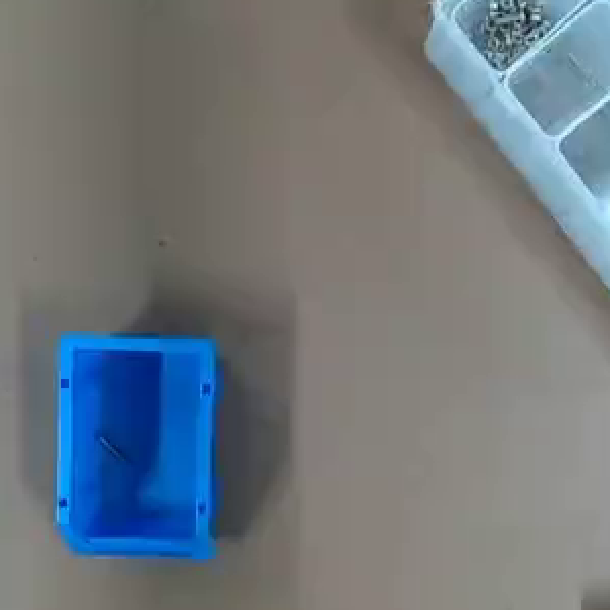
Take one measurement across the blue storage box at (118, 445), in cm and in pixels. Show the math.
Actual span ≈ 11.4 cm
Opposite edges: (57, 444), (214, 448)
Span in pixels = √((214 - 57)² + (448 - 444)²) = 157 px
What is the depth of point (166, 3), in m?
0.619
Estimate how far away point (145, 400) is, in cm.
64.5
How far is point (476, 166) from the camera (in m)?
0.625
